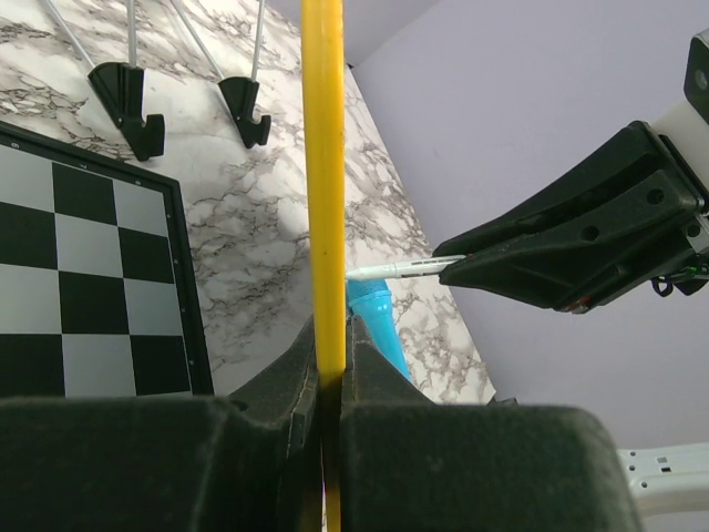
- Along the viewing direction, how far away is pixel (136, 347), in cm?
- 24.9 cm
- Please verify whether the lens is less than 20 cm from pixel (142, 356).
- No
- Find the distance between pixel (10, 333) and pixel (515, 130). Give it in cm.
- 77.4 cm
